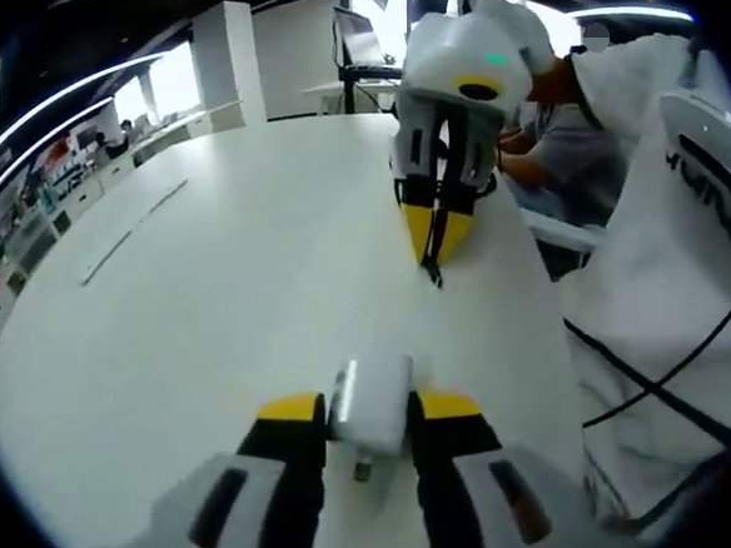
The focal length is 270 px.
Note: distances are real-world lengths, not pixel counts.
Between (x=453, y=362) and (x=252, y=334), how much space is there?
13.7 centimetres

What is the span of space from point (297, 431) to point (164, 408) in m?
0.135

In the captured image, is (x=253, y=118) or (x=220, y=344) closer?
(x=220, y=344)

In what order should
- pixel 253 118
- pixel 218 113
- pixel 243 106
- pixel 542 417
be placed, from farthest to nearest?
pixel 253 118 > pixel 243 106 > pixel 218 113 > pixel 542 417

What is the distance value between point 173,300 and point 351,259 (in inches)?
6.78

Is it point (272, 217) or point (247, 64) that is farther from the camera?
point (247, 64)

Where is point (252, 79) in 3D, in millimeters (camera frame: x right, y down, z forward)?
(-1863, -3206, 3171)

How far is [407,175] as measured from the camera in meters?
0.175

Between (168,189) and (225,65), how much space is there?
419.0cm

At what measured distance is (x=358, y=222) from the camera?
0.856 feet

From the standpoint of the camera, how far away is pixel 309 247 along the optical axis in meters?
0.237

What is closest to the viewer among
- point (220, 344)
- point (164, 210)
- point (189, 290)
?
point (220, 344)

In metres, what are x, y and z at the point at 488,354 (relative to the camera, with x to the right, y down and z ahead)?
(0.079, 0.052, 0.152)

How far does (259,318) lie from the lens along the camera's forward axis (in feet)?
0.597

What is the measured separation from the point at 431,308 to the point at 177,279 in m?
0.239

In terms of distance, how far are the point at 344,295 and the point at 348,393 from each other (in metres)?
0.094

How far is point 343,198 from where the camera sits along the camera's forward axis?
299 millimetres

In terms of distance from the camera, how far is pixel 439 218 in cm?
19.6

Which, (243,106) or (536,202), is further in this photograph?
(243,106)

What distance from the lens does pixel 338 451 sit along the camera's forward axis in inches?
4.58

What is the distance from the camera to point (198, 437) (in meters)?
0.116

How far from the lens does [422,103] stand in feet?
0.499

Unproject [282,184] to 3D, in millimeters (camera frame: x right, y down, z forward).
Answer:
(-116, -125, 341)
